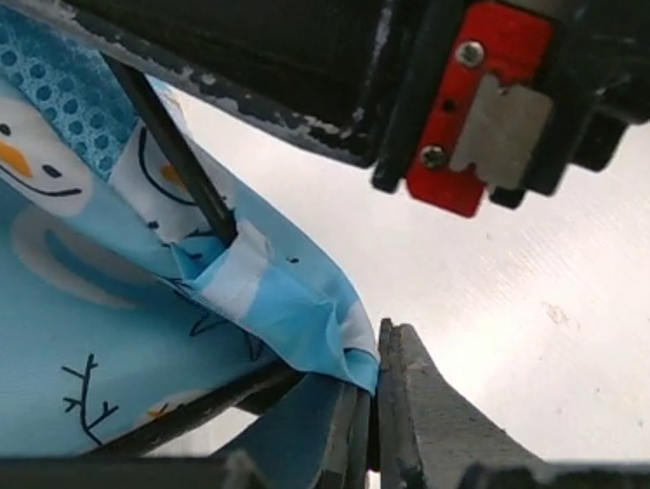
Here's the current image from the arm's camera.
Range to point (596, 35)?
A: 0.03 meters B: 0.06 meters
Answer: B
Point (630, 395) to point (605, 308), how far?
A: 0.11 meters B: 0.05 meters
Answer: B
how far away is point (346, 108) from the camera in this shot
A: 0.08 meters B: 0.28 meters C: 0.15 meters
Answer: A
